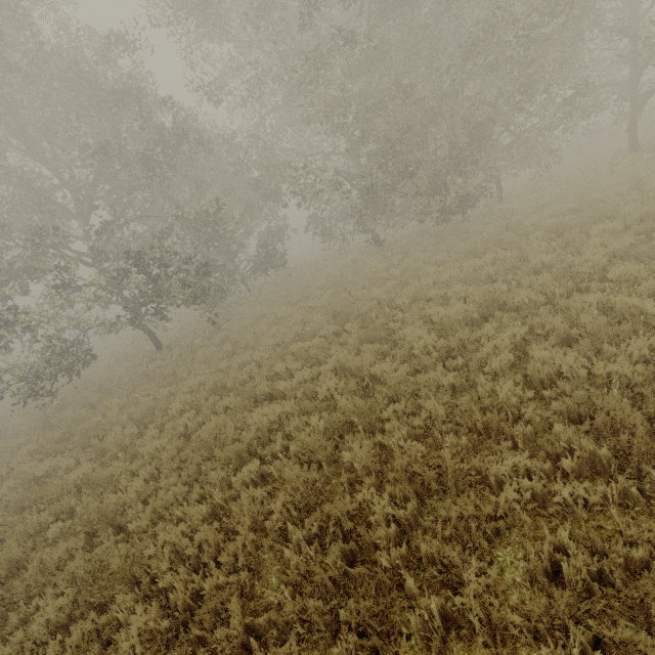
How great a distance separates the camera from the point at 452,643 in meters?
2.89

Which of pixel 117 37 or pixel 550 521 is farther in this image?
pixel 117 37

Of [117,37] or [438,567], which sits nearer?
[438,567]

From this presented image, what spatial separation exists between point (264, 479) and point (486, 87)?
17.5 metres

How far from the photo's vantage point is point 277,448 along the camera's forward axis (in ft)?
19.4

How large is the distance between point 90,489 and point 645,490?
9.49m

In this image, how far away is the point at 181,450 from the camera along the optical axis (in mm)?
7652

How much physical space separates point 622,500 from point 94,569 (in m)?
7.35

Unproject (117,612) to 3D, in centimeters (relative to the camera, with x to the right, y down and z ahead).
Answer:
(-272, 369, 424)

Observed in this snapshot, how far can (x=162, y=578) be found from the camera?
4.42m

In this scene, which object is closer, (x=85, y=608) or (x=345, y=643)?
(x=345, y=643)

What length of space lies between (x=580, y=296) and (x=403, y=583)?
5.66 m

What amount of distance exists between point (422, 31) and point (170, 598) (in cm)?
1707

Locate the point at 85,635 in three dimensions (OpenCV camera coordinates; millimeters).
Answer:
(-2965, 3767, 4012)

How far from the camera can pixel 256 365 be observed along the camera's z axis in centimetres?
1079

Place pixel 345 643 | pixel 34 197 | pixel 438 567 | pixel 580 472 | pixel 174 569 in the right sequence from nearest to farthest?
pixel 345 643, pixel 438 567, pixel 580 472, pixel 174 569, pixel 34 197

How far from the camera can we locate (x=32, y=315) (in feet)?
36.3

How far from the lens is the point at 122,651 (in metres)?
3.50

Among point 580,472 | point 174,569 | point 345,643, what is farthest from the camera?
point 174,569

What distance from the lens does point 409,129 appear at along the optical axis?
44.5ft

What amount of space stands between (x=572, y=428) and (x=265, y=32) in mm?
14589

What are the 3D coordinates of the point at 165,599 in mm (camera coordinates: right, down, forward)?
(-2012, 3371, 4062)

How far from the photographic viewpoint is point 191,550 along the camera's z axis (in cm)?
439
